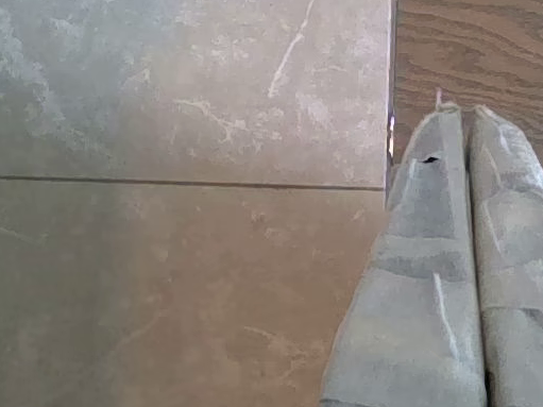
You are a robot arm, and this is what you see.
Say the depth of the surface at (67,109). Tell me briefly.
Approximately 60.4 centimetres.
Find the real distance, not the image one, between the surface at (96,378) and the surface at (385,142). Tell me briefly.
It comes to 30.4 centimetres.
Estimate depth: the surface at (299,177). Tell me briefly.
It's about 57.6 centimetres away.
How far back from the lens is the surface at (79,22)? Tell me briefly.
60.2 centimetres, roughly.
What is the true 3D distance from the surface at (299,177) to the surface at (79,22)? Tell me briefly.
22.4 centimetres or so.
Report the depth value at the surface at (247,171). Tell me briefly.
Around 58.2 centimetres.
